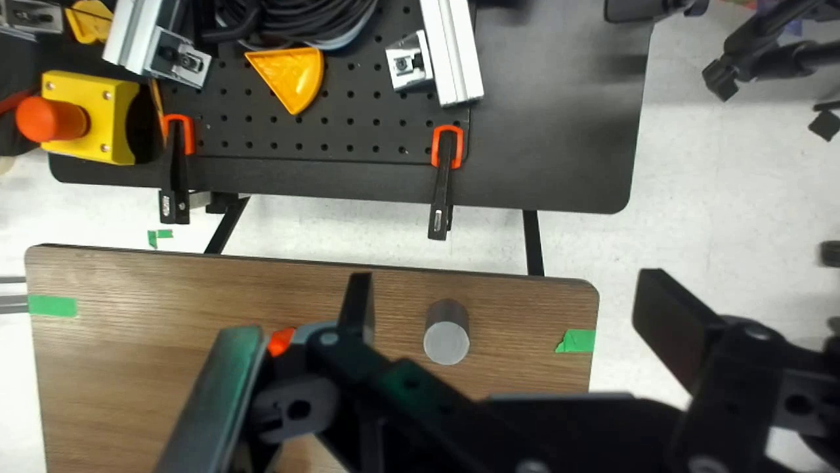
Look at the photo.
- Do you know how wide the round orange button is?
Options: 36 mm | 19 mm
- 36 mm
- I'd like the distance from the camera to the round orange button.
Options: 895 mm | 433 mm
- 433 mm
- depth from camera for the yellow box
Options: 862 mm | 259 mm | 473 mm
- 473 mm
